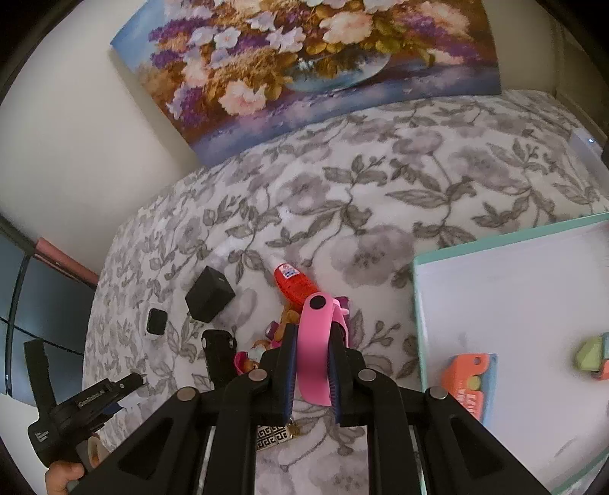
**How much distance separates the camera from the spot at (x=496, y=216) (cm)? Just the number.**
16.5

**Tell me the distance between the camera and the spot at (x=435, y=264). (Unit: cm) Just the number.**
16.3

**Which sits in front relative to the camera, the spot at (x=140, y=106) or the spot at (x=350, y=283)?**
spot at (x=350, y=283)

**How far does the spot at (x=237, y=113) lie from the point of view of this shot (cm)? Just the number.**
32.6

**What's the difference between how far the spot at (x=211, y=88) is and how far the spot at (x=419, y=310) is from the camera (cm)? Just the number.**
13.9

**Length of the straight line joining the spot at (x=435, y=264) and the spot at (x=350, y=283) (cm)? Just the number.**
7.5

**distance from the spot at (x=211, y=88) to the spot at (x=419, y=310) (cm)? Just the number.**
42.8

